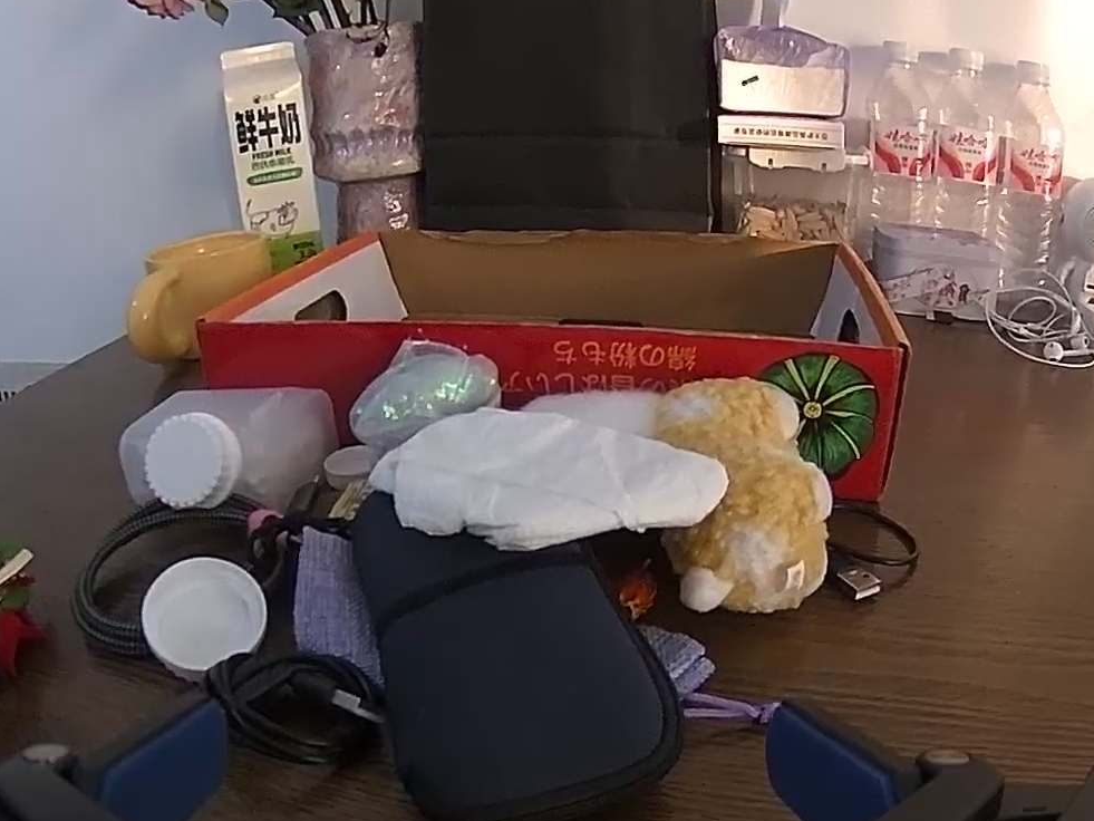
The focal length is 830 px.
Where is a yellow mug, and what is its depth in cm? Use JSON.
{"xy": [195, 274], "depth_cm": 53.5}
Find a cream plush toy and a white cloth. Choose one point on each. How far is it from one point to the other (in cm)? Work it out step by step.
Cream plush toy: pixel (753, 557), depth ≈ 24.9 cm
White cloth: pixel (530, 481), depth ≈ 24.5 cm
Gap in the image plane ≈ 7.3 cm
Depth gap = 24.9 − 24.5 = 0.4 cm
Total distance = √(gap in the image plane² + depth gap²) = √(7.3² + 0.4²) = 7.3 cm
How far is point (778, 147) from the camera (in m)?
0.565
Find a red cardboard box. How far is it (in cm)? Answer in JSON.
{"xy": [592, 285], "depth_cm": 54.9}
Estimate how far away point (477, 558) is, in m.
0.242
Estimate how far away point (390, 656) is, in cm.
23.0
